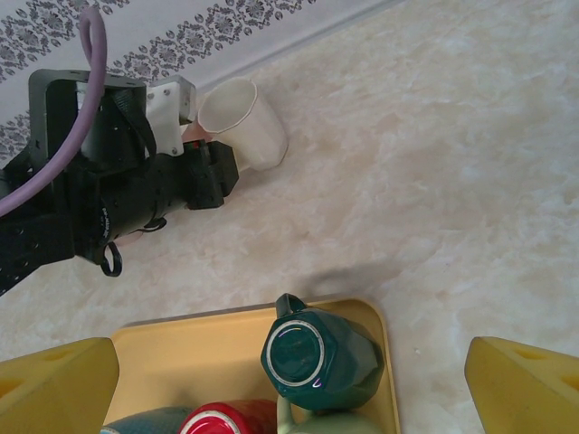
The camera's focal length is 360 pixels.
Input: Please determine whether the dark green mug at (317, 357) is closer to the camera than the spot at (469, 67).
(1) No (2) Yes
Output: 2
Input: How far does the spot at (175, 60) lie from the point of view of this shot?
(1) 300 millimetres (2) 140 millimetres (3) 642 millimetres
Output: 3
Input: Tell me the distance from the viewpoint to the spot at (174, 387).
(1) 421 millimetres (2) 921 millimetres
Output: 1
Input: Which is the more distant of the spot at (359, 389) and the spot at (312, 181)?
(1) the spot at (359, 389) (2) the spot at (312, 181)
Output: 2
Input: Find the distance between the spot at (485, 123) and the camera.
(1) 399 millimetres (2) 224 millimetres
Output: 1
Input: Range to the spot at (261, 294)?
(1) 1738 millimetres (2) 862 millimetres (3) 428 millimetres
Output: 3
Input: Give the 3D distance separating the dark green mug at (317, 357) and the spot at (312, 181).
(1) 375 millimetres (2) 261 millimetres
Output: 2
